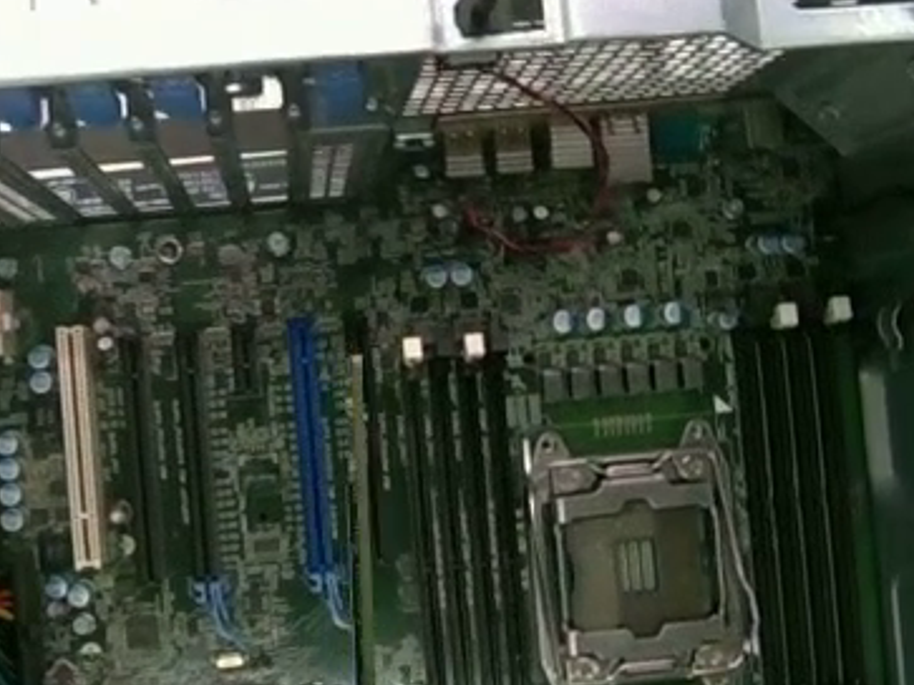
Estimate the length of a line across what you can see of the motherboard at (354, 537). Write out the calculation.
Physical size ~ 31.0 cm
Edges: (18, 573), (862, 485)
Size in the image = sqrt((862 - 18)**2 + (573 - 485)**2) = 849 px
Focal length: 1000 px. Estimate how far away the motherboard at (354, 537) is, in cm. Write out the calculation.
Depth = focal length * physical size / size in the image = 1000 * 31.0 / 849 = 36.5 cm
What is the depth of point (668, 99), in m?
0.334
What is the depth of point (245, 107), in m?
0.257
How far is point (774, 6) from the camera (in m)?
0.235
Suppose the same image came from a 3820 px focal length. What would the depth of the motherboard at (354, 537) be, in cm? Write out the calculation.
Depth = focal length * physical size / size in the image = 3820 * 31.0 / 849 = 139.5 cm
